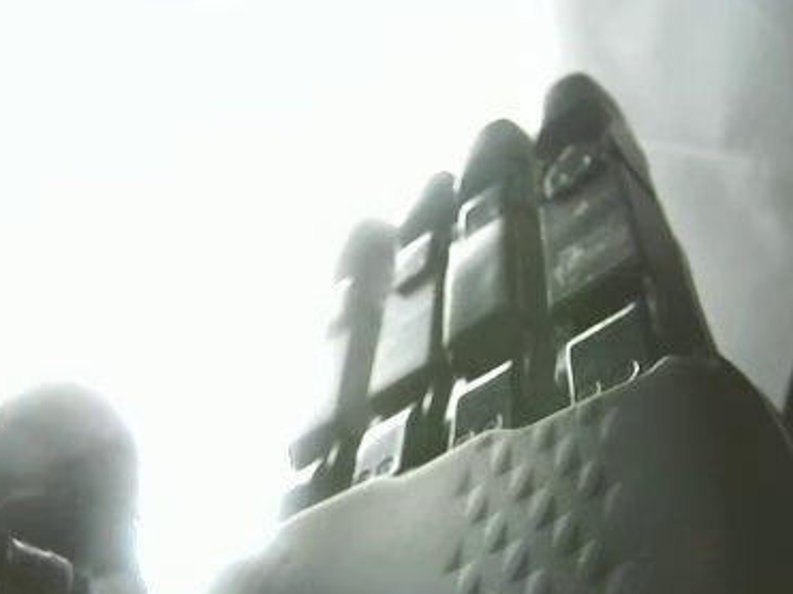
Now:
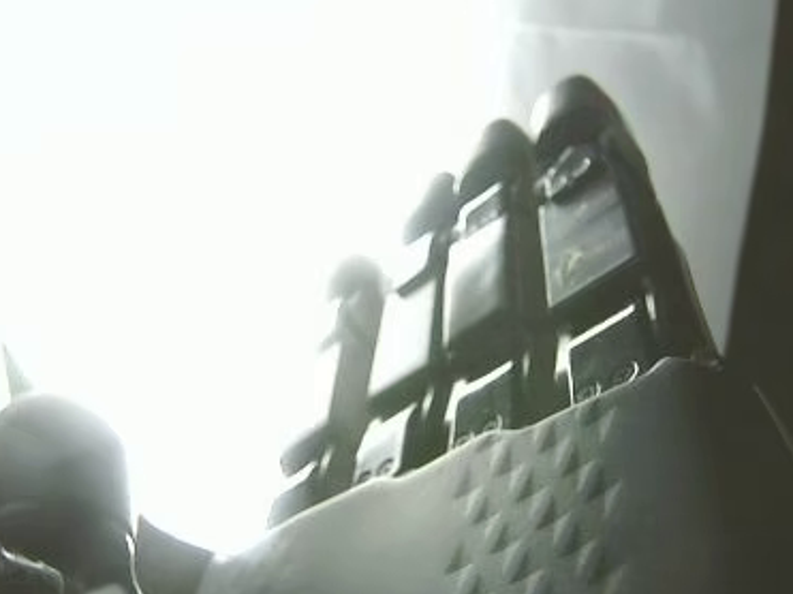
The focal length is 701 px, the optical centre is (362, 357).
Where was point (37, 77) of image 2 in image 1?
[45, 135]
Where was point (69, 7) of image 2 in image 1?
[85, 68]
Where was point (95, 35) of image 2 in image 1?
[109, 98]
